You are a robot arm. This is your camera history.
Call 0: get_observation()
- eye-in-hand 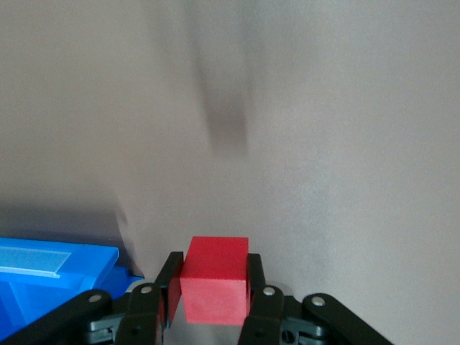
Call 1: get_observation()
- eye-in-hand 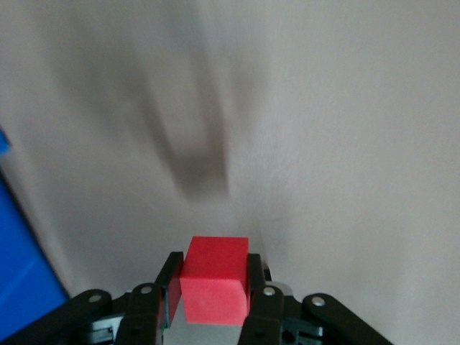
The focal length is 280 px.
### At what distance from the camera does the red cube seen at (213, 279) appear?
~13.3 cm

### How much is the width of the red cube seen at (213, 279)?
~3.3 cm

